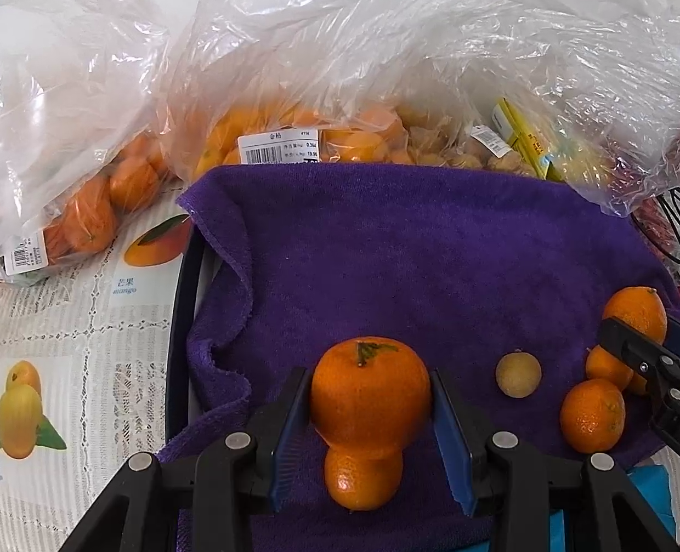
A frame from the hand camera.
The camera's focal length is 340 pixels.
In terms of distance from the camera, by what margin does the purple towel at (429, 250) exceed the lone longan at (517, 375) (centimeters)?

6.3

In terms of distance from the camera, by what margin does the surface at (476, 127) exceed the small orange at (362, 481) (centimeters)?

12.8

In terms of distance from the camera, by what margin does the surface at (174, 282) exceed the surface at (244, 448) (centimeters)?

11.5

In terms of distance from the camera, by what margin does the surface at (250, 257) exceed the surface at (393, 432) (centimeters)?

9.0

